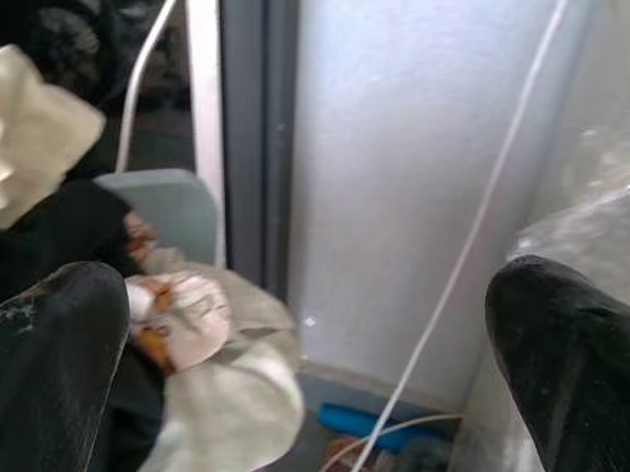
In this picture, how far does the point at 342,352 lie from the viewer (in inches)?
40.26

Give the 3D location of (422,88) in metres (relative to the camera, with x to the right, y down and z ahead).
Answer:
(0.134, -0.185, 0.758)

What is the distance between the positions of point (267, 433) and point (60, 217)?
0.491ft

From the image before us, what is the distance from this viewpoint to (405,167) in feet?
2.69

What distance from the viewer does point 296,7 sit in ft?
2.43

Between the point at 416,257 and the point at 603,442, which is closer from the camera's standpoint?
the point at 603,442

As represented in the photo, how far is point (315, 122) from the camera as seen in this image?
82.1cm

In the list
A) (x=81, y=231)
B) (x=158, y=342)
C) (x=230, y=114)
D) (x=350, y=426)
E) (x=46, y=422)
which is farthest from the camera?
(x=350, y=426)

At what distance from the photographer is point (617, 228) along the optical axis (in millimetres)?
194

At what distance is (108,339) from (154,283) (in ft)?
0.73

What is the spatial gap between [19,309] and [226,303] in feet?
0.88

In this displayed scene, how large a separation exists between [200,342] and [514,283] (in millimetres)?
250

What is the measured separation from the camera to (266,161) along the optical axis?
2.705 ft

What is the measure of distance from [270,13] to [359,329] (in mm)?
515

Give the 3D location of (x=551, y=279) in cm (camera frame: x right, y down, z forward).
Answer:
(3.6, 0.7, 9.3)

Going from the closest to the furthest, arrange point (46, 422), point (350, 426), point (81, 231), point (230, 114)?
point (46, 422)
point (81, 231)
point (230, 114)
point (350, 426)

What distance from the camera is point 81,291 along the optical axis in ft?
0.27

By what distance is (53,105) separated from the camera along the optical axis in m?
0.26

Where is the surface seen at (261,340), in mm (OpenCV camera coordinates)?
(-33, 66, 369)

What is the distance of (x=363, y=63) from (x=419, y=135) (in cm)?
11.8

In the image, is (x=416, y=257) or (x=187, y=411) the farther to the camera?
(x=416, y=257)

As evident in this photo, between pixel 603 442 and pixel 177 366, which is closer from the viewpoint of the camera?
pixel 603 442

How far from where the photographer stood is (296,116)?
2.707 feet
